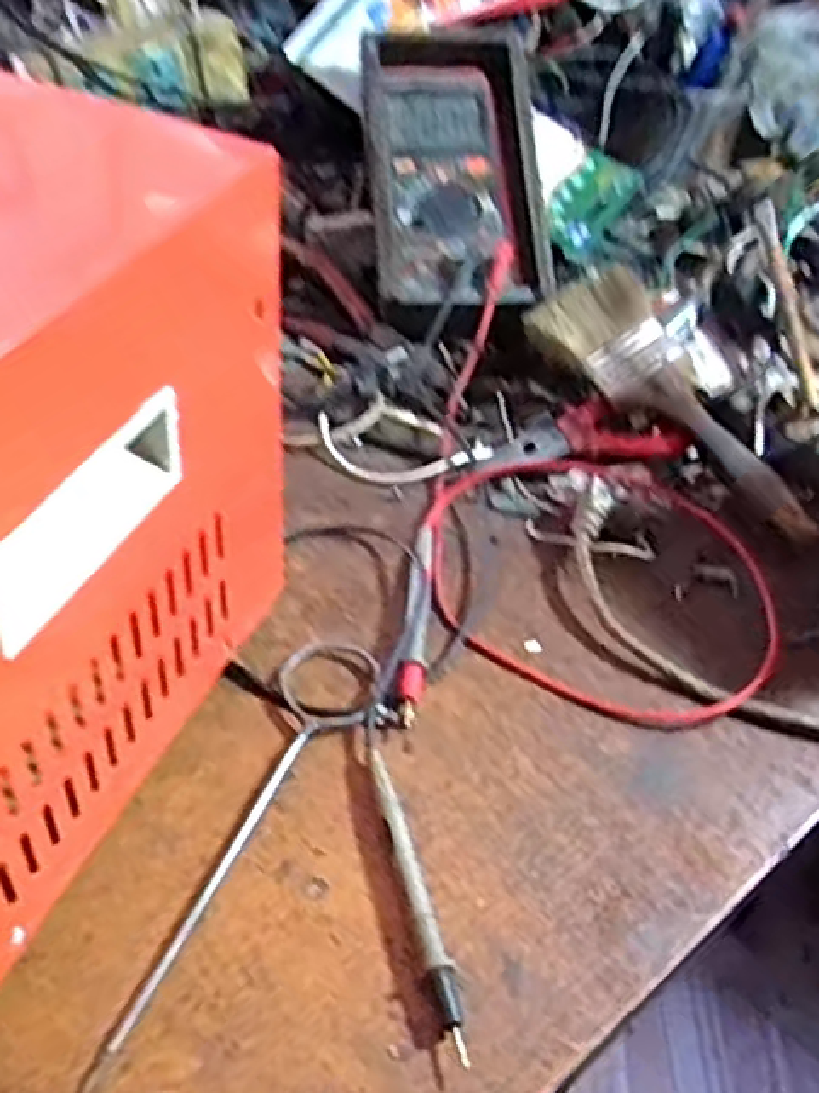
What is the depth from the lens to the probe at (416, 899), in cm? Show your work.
Opposite edges: (372, 729), (467, 1070)
Physical span across the line of sight ≈ 13.1 cm
Apparent span = √((467 - 372)² + (1070 - 729)²) = 354 px
Focal length ≈ 1000 px
Depth = focal length × physical span / apparent span = 1000 × 13.1 / 354 = 37.0 cm
